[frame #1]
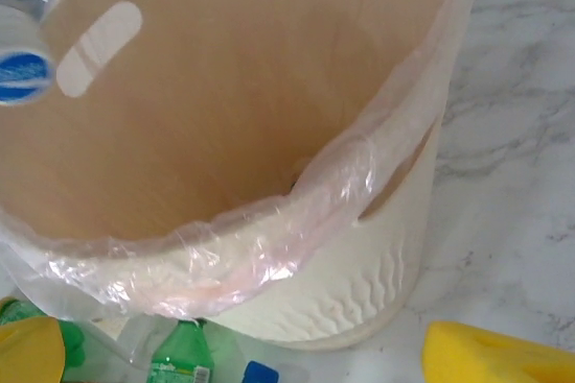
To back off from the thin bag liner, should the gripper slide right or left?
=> Right.
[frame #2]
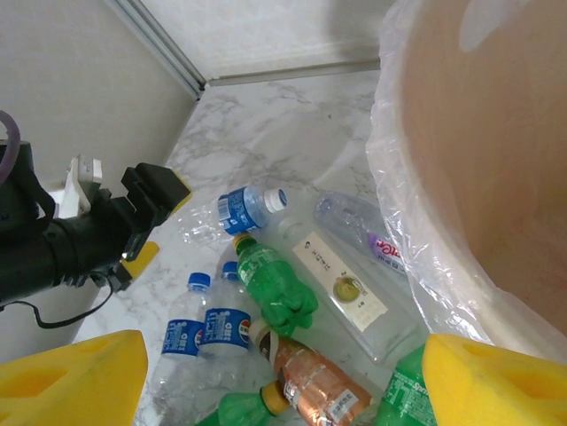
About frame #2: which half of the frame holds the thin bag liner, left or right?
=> Right.
